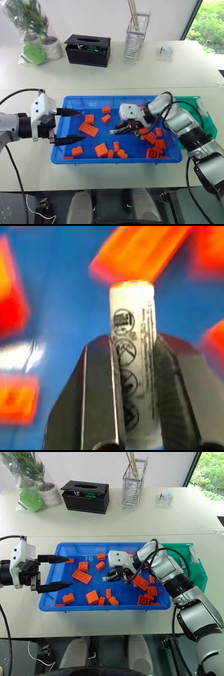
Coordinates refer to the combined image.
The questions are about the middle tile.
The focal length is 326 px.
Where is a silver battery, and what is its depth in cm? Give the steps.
Position in the image: (133, 338)
Edge pixels: (131, 281), (139, 449)
Span in pixels = sqrt((139 - 131)^2 + (449 - 281)^2) = 168 px
Real span: about 4.9 cm
Distance = focal length * real span / span in pixels = 326 * 4.9 / 168 = 9.5 cm
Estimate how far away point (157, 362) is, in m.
0.09
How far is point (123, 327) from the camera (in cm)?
9.6
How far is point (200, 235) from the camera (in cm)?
18.8
